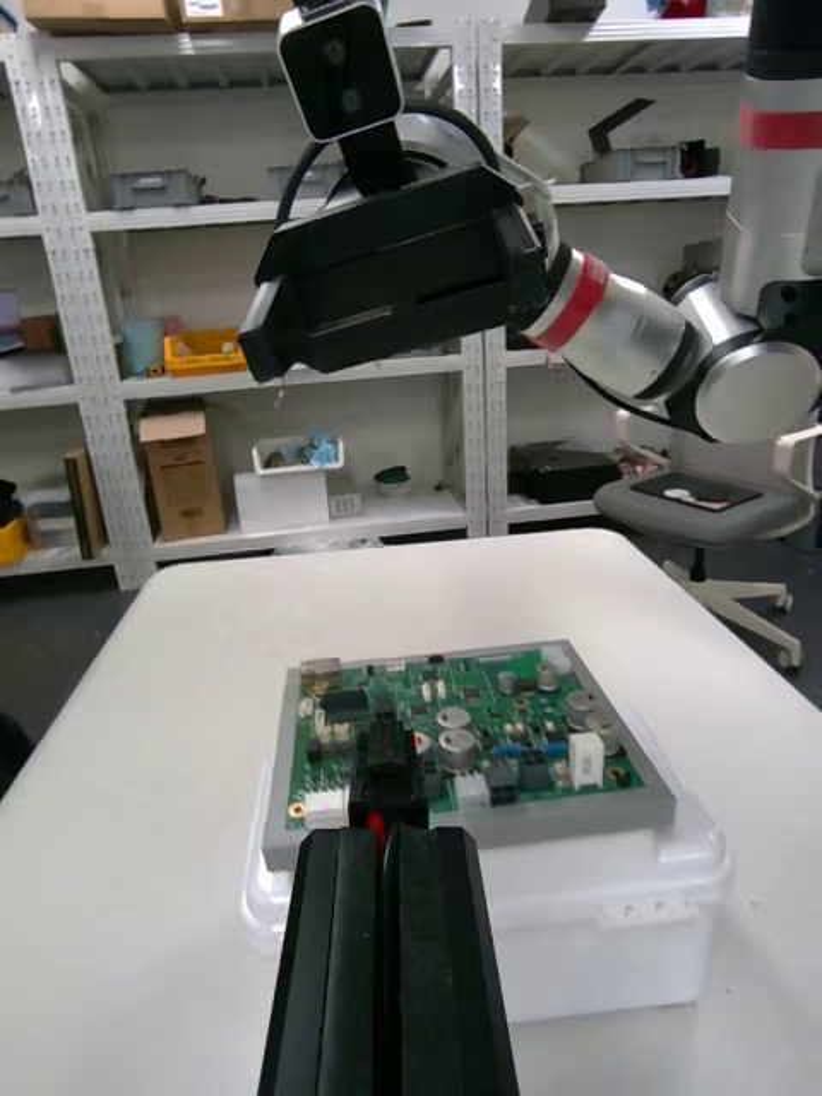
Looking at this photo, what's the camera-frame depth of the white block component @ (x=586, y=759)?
~0.33 m
